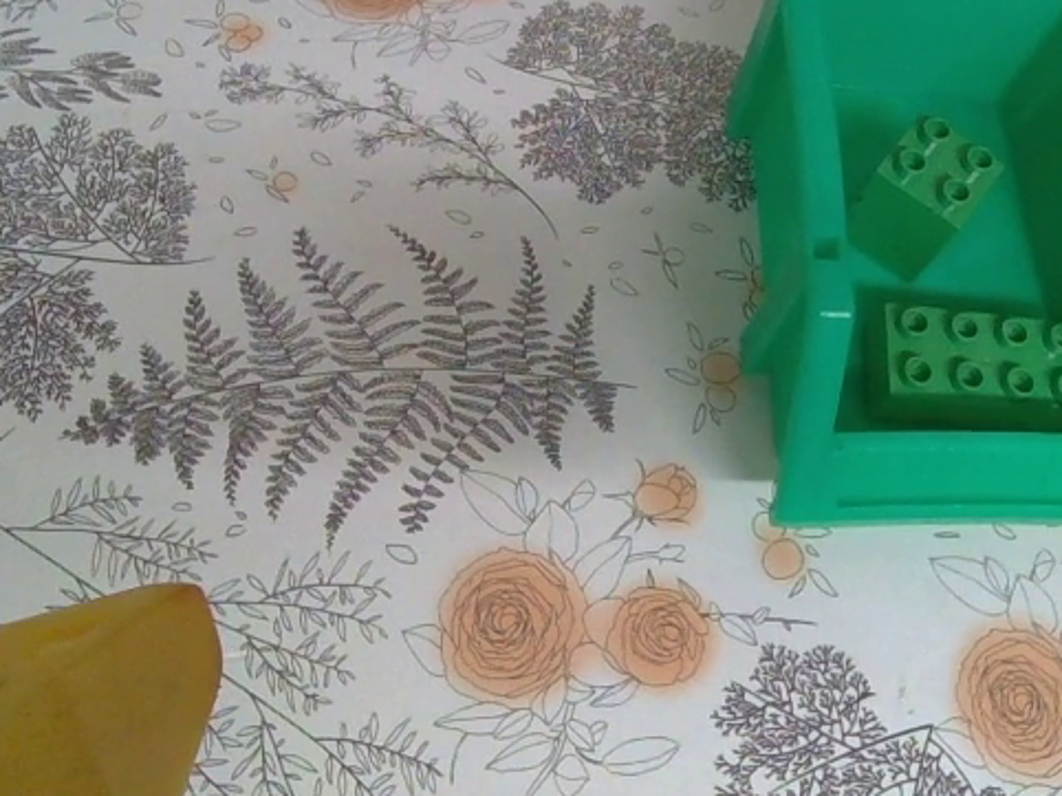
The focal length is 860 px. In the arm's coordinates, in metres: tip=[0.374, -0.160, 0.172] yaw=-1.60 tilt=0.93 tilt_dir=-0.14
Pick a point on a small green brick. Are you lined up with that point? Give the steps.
Small green brick: pixel (950, 369)
Spot straight below the gripper: (558, 694)
Gap right in the picture ≈ 0.115 m
Gap up in the picture ≈ 0.088 m
Picture right, in the arm's axes = (cos(yaw), sin(yaw)) = (cos(-1.60), sin(-1.60)) = (-0.029, -1.000)
Picture up, in the arm's axes = (-sin(yaw), cos(yaw)) = (1.000, -0.029)
Move = gap right * picture right + gap up * picture up = 0.115 * (-0.029, -1.000) + 0.088 * (1.000, -0.029) = (0.085, -0.118) m
Goal = tip + move = (0.374, -0.160) + (0.085, -0.118) = (0.459, -0.278) m
Distance to move = sqrt(0.085^2 + (-0.118)^2) = 0.145 m
Lined up (within 0.02 m)? 0.145 >= 0.02, so no
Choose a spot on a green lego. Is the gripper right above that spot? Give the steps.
Green lego: pixel (935, 177)
Spot straight below the gripper: (558, 694)
Gap right in the picture ≈ 0.110 m
Gap up in the picture ≈ 0.143 m
Picture right, in the arm's axes = (cos(yaw), sin(yaw)) = (cos(-1.60), sin(-1.60)) = (-0.029, -1.000)
Picture up, in the arm's axes = (-sin(yaw), cos(yaw)) = (1.000, -0.029)
Move = gap right * picture right + gap up * picture up = 0.110 * (-0.029, -1.000) + 0.143 * (1.000, -0.029) = (0.140, -0.114) m
Goal = tip + move = (0.374, -0.160) + (0.140, -0.114) = (0.514, -0.274) m
Distance to move = sqrt(0.140^2 + (-0.114)^2) = 0.181 m
Lined up (within 0.02 m)? 0.181 >= 0.02, so no
